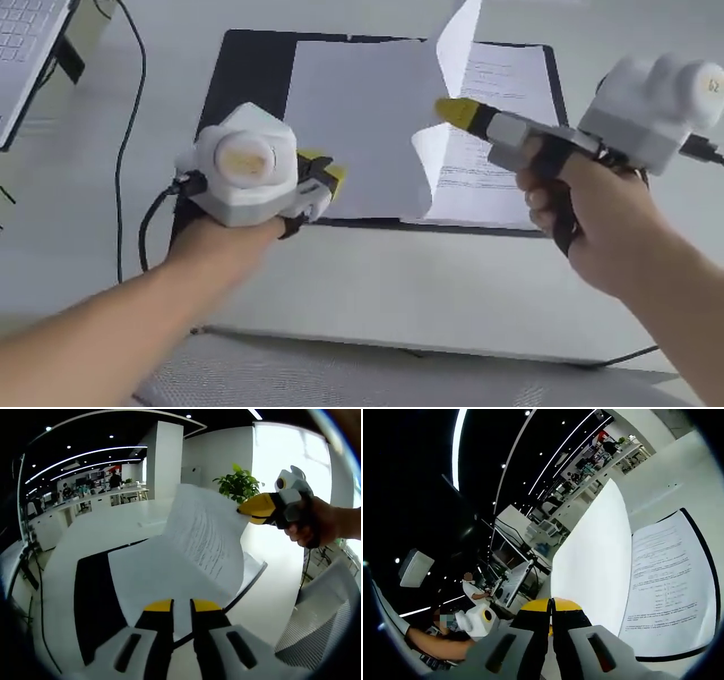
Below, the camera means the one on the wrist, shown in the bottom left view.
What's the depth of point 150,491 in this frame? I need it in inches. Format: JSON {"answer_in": 108.4}
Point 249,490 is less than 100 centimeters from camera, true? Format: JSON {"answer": true}
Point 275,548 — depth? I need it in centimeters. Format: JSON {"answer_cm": 38.0}
